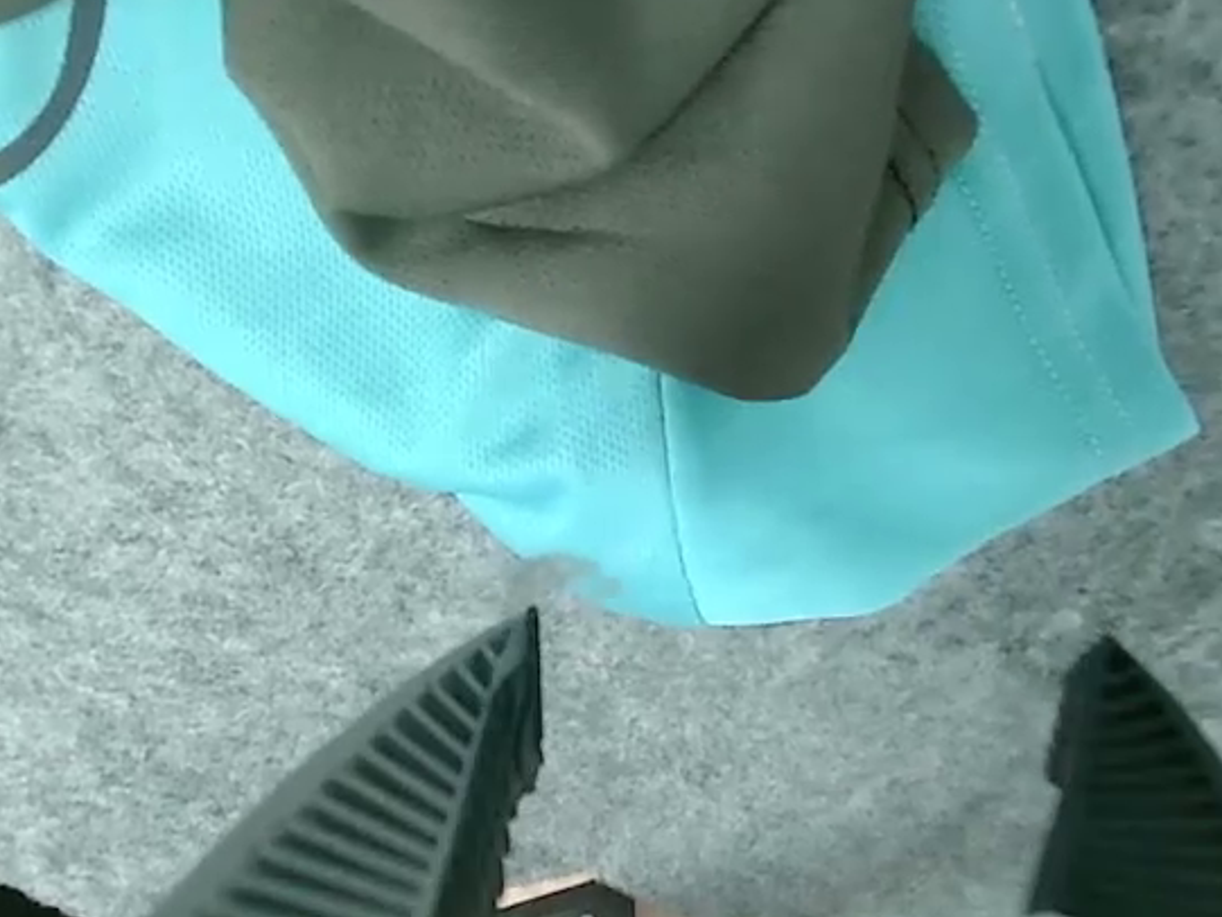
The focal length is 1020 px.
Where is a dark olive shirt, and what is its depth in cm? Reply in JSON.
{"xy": [595, 134], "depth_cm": 11.4}
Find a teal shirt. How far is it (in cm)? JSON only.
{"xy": [931, 382], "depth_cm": 18.1}
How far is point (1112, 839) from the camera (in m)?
0.088
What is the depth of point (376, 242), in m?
0.137
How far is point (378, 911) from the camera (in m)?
0.081
